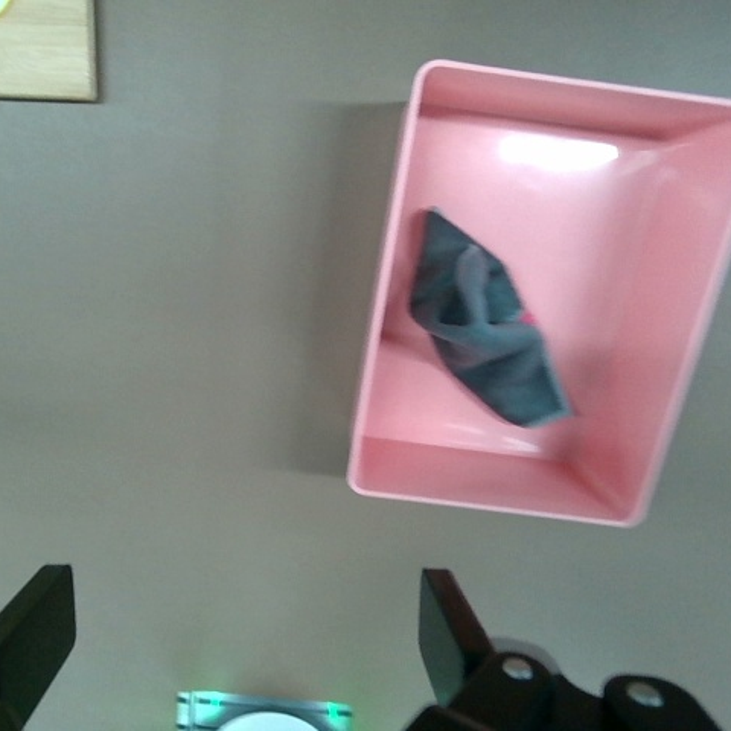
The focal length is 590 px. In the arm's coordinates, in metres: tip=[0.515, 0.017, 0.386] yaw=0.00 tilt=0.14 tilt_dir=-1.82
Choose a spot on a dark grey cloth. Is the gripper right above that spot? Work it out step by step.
Dark grey cloth: pixel (465, 300)
Spot straight below the gripper: (289, 327)
Gap right in the image: about 0.138 m
Gap up in the image: about 0.034 m
Image right, in the arm's axes = (cos(yaw), sin(yaw)) = (cos(0.00), sin(0.00)) = (1.000, 0.000)
Image up, in the arm's axes = (-sin(yaw), cos(yaw)) = (0.000, 1.000)
Move = gap right * image right + gap up * image up = 0.138 * (1.000, 0.000) + 0.034 * (0.000, 1.000) = (0.138, 0.034) m
Target = tip + move = (0.515, 0.017) + (0.138, 0.034) = (0.653, 0.051) m
Length of the move = sqrt(0.138^2 + 0.034^2) = 0.142 m
Lined up (within 0.02 m)? 0.142 >= 0.02, so no
